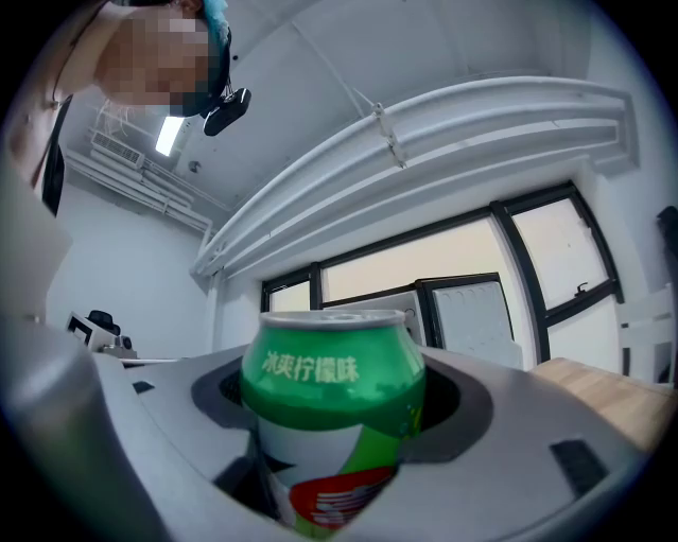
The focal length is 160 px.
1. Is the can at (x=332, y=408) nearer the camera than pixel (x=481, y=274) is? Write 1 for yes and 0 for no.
1
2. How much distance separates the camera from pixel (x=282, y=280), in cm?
184.8
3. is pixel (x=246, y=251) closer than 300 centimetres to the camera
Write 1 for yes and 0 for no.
1
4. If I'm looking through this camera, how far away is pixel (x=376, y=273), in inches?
51.8
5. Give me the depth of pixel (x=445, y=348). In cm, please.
36.1
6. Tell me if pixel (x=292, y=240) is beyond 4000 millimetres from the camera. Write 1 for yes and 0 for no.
0
